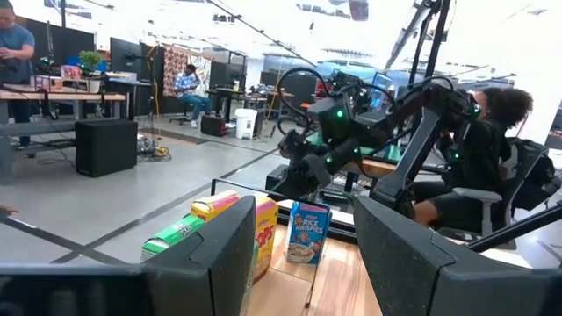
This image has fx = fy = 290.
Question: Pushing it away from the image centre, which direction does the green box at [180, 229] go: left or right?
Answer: Left

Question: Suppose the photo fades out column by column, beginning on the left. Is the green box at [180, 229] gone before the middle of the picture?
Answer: Yes

